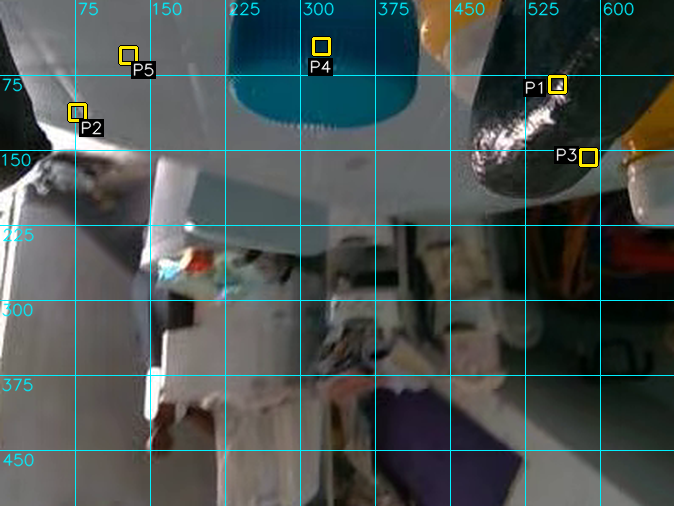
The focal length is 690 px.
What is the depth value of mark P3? 8.5 centimetres
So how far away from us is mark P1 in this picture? 7.1 centimetres
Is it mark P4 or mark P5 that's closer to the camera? Mark P4
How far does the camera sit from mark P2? 59.8 centimetres
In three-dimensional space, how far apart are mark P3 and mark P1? 1.7 centimetres
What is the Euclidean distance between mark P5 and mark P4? 44.4 centimetres
